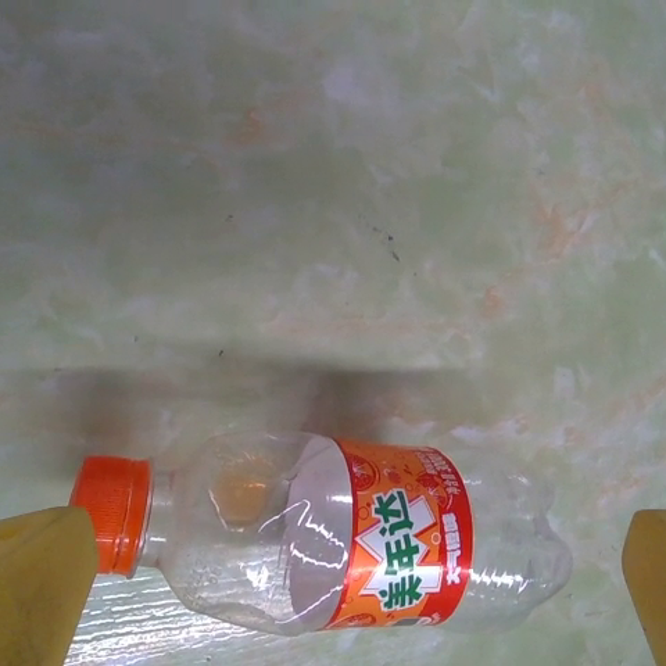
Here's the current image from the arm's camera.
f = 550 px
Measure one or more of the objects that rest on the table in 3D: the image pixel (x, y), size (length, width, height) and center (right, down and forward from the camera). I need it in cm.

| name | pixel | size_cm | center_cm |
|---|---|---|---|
| clear plastic bottle | [276, 533] | [16.0, 5.1, 5.9] | [0.3, 6.0, 17.8] |

